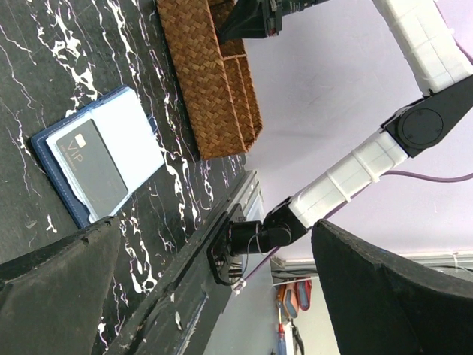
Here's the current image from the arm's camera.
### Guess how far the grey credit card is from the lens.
0.290 m

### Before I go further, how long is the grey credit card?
0.084 m

